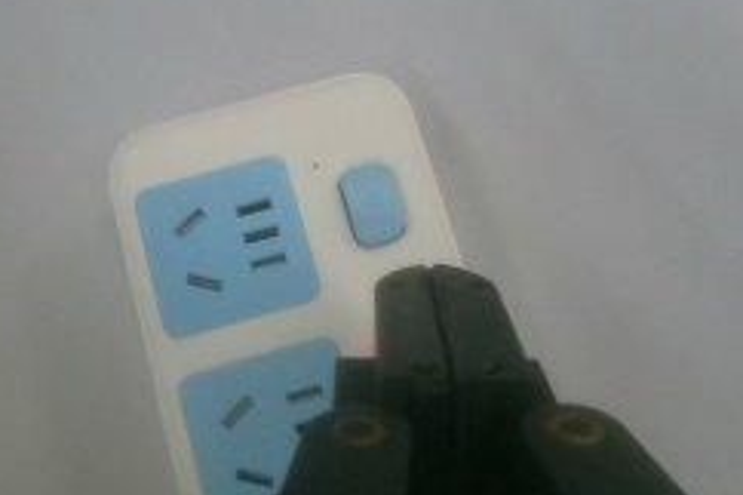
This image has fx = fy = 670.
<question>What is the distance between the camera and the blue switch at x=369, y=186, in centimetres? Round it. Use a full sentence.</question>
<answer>The blue switch at x=369, y=186 lies at roughly 15 cm from the camera.</answer>
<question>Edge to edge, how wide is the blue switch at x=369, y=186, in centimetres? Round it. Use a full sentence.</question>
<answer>Measured across, the blue switch at x=369, y=186 comes to 1 cm.</answer>
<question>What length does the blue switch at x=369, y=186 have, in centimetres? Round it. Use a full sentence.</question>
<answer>From one end to the other, the blue switch at x=369, y=186 is roughly 2 cm.</answer>
